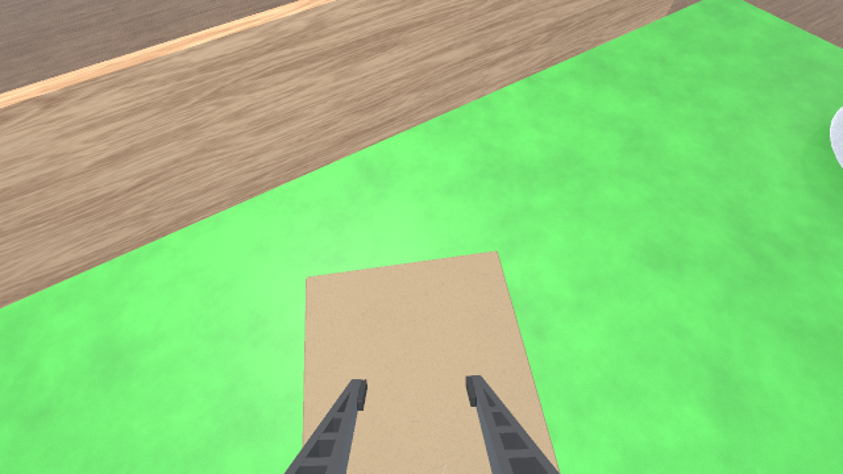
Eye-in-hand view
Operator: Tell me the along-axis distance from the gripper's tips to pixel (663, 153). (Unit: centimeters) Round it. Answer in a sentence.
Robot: The fingertips would draw level with pixel (663, 153) after a forward move of 27 cm.
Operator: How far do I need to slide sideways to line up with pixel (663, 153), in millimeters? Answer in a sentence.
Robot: Measured sideways from the fingers, the position of pixel (663, 153) is 283 mm right.
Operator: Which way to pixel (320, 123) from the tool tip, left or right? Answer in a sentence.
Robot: In the photo, pixel (320, 123) is found to the left of the gripper.
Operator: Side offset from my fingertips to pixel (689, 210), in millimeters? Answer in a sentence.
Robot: The arm's lateral step to align the jaws with pixel (689, 210) is 283 mm right.
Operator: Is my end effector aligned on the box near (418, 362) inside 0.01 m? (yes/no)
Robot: No
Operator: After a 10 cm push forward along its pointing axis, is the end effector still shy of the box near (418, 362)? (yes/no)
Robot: No
